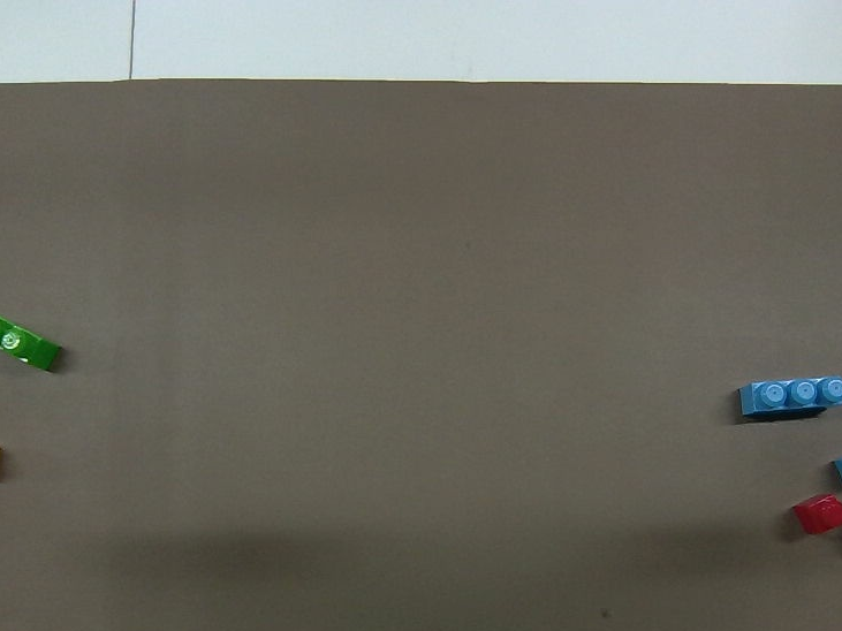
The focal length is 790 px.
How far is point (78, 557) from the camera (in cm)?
83.8
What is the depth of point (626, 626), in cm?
83.6
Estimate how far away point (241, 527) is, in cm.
84.7
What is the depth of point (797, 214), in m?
0.883
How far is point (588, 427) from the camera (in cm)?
85.3
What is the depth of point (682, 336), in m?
0.872
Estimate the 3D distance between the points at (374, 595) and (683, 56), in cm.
70.0
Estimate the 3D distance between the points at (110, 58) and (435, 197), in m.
0.413
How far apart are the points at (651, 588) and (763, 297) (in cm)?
34.4
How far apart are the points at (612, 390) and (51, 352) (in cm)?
60.9
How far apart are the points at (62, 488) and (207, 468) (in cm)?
15.5
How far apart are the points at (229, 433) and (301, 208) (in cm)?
26.3
